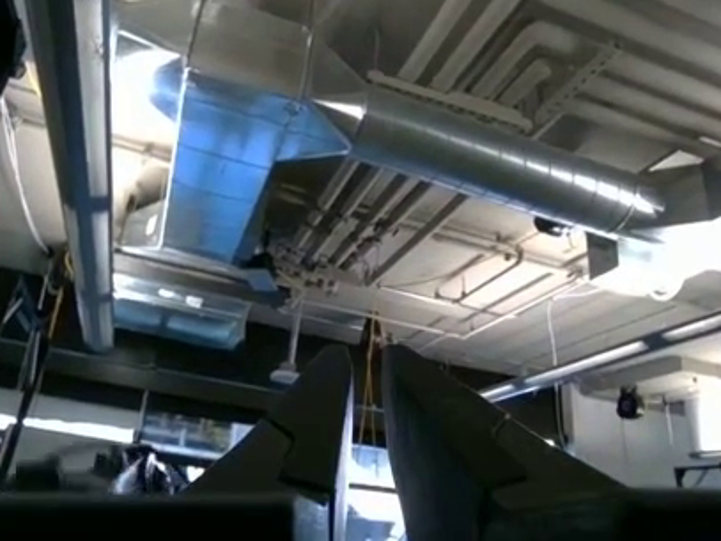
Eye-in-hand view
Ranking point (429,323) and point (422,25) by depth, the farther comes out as point (429,323).
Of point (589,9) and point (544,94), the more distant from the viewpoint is point (544,94).
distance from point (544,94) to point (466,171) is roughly 0.52 m
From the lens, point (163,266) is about 4.00 m away.
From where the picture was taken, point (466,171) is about 2.37 m away.
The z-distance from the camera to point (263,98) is 2.13 m.
